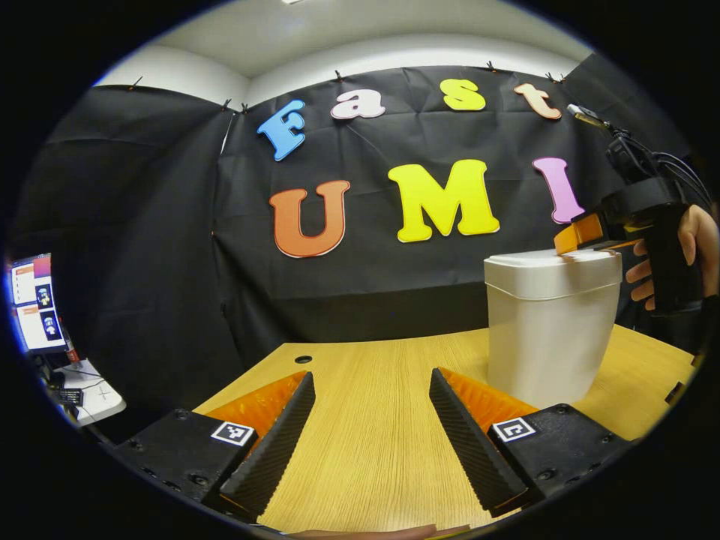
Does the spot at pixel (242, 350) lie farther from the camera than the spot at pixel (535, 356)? yes
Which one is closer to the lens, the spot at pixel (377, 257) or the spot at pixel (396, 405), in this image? spot at pixel (396, 405)
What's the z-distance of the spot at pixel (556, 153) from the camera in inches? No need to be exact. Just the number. 23
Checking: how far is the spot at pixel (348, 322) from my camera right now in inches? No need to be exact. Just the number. 29
